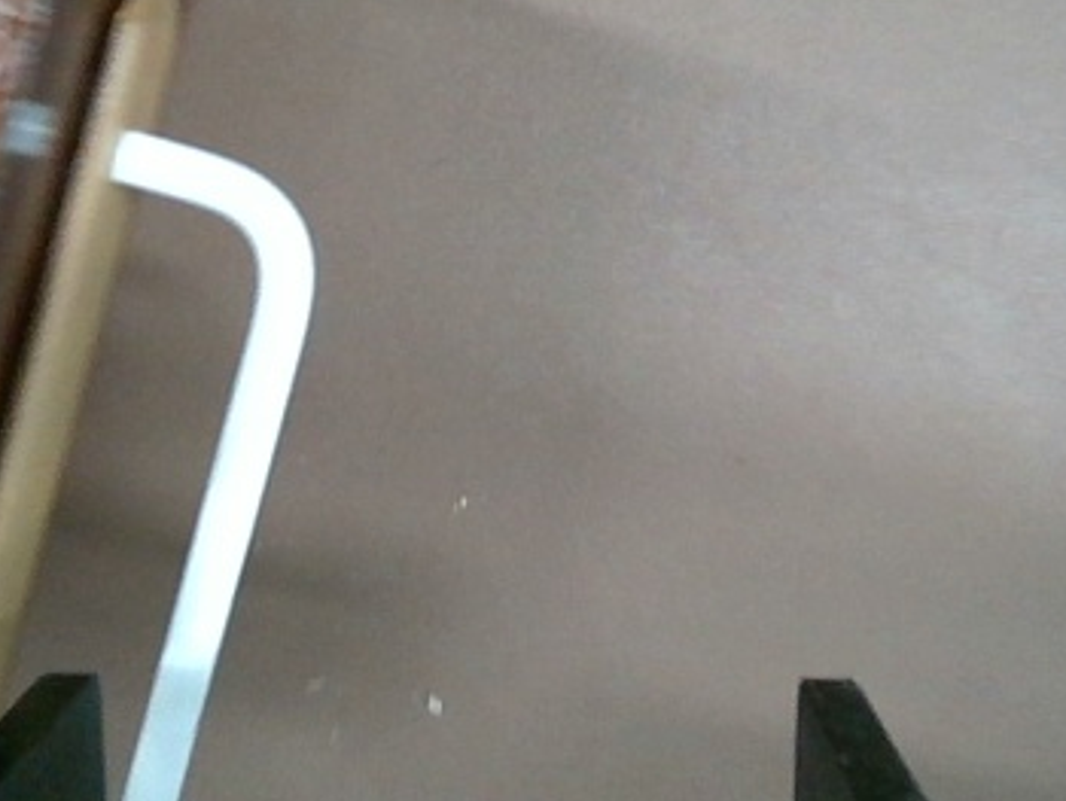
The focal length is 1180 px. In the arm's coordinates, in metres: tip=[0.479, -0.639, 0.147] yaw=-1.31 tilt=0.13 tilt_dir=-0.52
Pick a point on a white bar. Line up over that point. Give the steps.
White bar: at (214, 494)
Where the gripper would land: (436, 531)
Error right in the image: about -0.028 m
Error up in the image: about 0.038 m
Image right, in the arm's axes = (cos(yaw), sin(yaw)) = (cos(-1.31), sin(-1.31)) = (0.258, -0.966)
Image up, in the arm's axes = (-sin(yaw), cos(yaw)) = (0.966, 0.258)
Move = error right * image right + error up * image up = -0.028 * (0.258, -0.966) + 0.038 * (0.966, 0.258) = (0.029, 0.037) m
Goal = tip + move = (0.479, -0.639) + (0.029, 0.037) = (0.508, -0.602) m
Distance to move = sqrt(0.029^2 + 0.037^2) = 0.047 m
Lined up to begin with (within 0.02 m)? 0.047 >= 0.02, so no
